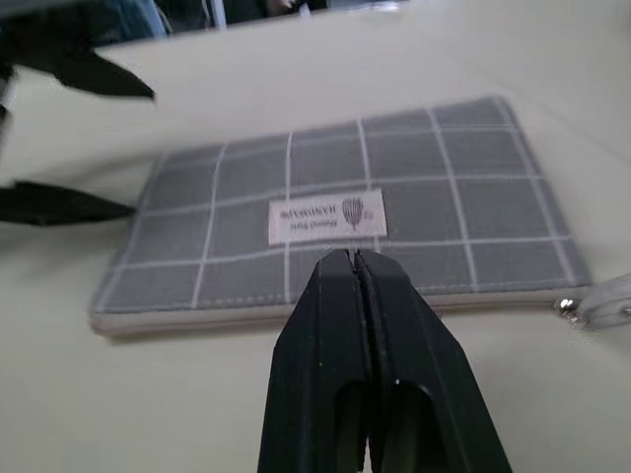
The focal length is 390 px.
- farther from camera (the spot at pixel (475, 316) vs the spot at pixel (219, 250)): The spot at pixel (219, 250).
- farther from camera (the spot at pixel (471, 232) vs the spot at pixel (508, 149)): The spot at pixel (508, 149).
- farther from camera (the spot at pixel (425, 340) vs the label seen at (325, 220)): The label seen at (325, 220).
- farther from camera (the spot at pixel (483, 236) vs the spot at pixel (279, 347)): The spot at pixel (483, 236).
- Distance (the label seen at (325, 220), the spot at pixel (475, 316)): 3.0 inches.
